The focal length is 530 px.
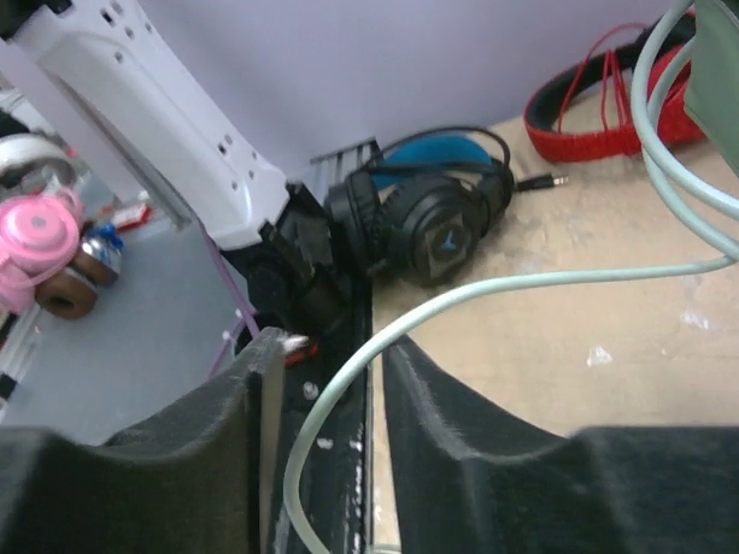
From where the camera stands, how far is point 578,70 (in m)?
0.571

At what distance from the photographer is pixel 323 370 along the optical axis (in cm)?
47.5

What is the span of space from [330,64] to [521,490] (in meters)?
0.650

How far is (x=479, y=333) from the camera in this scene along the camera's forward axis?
0.448 metres

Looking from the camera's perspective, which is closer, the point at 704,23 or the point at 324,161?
the point at 704,23

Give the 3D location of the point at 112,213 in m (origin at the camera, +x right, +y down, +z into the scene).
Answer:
(-0.461, -0.114, 0.910)

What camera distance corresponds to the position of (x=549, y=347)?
1.358 feet

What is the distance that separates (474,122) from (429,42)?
4.75 inches

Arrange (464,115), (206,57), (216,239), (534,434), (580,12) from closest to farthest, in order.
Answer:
1. (534,434)
2. (216,239)
3. (580,12)
4. (206,57)
5. (464,115)

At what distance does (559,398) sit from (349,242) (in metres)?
0.218

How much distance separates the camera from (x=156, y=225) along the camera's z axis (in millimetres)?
805

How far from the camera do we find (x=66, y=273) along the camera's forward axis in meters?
0.676

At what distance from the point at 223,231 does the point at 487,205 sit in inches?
9.21

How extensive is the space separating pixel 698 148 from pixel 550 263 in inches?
6.77

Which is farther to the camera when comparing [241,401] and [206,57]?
[206,57]

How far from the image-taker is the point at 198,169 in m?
0.360

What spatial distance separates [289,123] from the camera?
2.266 feet

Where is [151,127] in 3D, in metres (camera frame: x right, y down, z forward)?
(-0.144, -0.099, 0.337)

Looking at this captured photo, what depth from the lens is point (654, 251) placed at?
0.433 metres

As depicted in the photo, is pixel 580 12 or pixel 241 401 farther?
pixel 580 12

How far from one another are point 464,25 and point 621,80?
17.9cm

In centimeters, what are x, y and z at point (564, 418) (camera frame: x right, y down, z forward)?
(13.6, 9.9, 37.3)

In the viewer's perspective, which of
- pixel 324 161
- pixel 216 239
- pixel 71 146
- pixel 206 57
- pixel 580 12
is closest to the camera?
pixel 216 239
